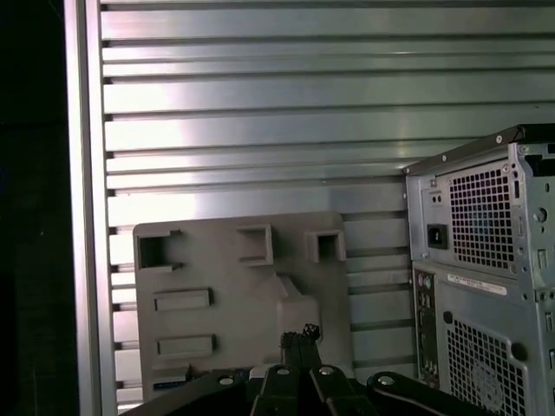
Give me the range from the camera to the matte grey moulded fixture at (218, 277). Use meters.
0.353 m
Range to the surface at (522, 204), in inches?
8.3 in
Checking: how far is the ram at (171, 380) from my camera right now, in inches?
12.8 in
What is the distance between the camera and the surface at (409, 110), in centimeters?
38.0 cm
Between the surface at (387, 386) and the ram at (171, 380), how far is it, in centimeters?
28.2 cm
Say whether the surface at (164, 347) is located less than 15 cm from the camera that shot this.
No
